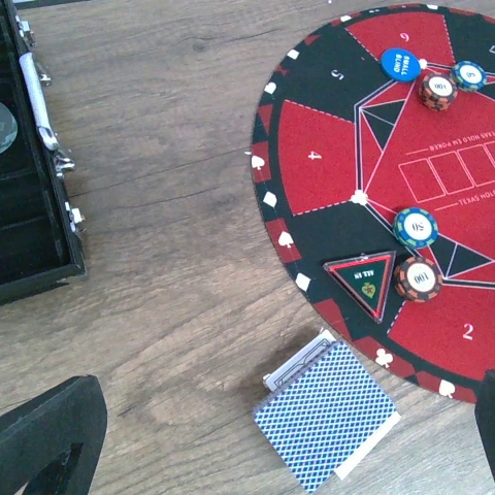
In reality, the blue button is 5 cm wide.
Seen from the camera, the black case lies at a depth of 32 cm.
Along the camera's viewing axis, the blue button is 47 cm out.
